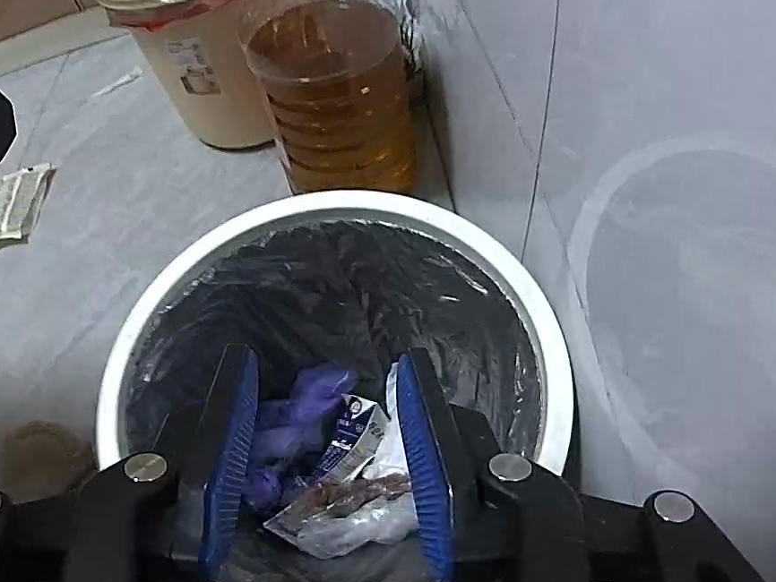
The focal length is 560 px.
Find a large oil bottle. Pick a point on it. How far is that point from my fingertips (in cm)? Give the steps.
Where the fingertips would meet: at (330, 373), depth ≈ 12.9 cm
Large oil bottle: at (340, 95), depth ≈ 49.4 cm
Forward = object depth - fingertip depth = 49.4 - 12.9 = 36.5 cm
Right of the fingertips ≈ 1.2 cm
Down from the fingertips ≈ -15.1 cm
Straight-line distance = √(forward² + right² + down²) = √(36.5² + 1.2² + (-15.1)²) = 39.5 cm
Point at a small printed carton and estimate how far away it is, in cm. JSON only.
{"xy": [354, 423], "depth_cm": 39.9}
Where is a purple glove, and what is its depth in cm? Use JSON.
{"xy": [303, 405], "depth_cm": 39.3}
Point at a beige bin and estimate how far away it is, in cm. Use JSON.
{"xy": [179, 42], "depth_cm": 58.5}
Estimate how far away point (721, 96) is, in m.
0.10
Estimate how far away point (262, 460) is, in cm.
37.6
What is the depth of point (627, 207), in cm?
16.4
